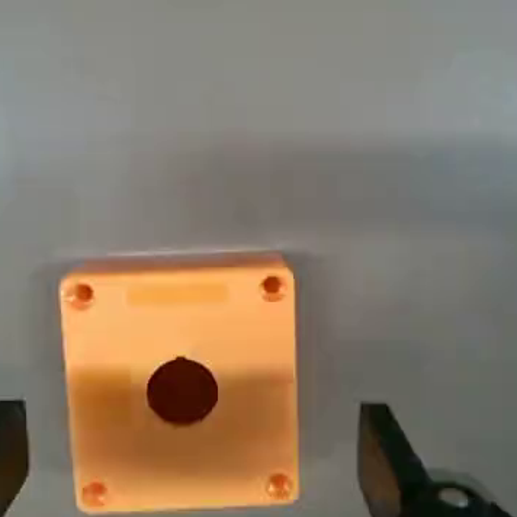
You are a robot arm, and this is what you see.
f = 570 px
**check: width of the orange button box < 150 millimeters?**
yes

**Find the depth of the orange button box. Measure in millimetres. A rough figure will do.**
175 millimeters

